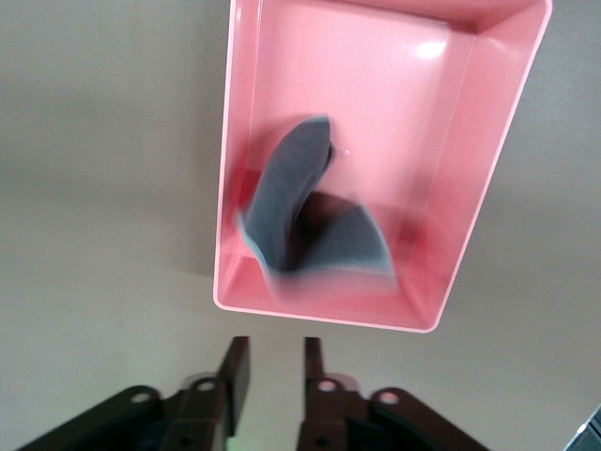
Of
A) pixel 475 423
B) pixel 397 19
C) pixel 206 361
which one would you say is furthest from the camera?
pixel 475 423

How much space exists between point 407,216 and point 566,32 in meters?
0.244

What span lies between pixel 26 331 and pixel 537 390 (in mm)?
766

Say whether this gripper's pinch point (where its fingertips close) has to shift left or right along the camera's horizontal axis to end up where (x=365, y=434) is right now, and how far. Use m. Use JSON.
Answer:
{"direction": "right", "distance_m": 0.029}

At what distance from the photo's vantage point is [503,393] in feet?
1.833

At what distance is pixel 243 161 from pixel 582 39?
0.369 m

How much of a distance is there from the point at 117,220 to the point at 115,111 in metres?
0.131

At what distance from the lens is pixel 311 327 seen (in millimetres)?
511

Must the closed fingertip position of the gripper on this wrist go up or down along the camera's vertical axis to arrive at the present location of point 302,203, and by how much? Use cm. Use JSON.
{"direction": "up", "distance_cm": 8.5}

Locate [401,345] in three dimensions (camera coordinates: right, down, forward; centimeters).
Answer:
(14.2, 17.1, 52.2)

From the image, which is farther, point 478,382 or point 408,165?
point 478,382

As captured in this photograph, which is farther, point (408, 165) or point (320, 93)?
point (408, 165)

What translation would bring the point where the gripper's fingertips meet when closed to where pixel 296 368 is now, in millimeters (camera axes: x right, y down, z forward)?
(1, 152, 377)

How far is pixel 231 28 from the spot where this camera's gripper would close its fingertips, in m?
0.242

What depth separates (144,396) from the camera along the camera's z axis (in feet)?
0.360

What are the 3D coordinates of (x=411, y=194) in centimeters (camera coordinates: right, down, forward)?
(12.9, -3.8, 43.1)

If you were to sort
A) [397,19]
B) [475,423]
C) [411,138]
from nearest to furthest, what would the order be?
[397,19] < [411,138] < [475,423]

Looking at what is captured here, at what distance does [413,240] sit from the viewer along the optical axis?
1.486ft

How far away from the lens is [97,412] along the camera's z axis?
0.103 meters

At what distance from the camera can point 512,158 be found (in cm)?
41.5

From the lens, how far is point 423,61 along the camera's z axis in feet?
1.230

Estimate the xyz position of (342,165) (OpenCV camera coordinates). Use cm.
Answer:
(4.5, -7.0, 41.8)

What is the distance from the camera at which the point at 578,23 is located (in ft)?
1.186

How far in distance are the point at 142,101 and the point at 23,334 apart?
388 mm

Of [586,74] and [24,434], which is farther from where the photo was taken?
[24,434]

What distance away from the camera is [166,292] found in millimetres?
488

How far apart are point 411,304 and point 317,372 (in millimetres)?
320
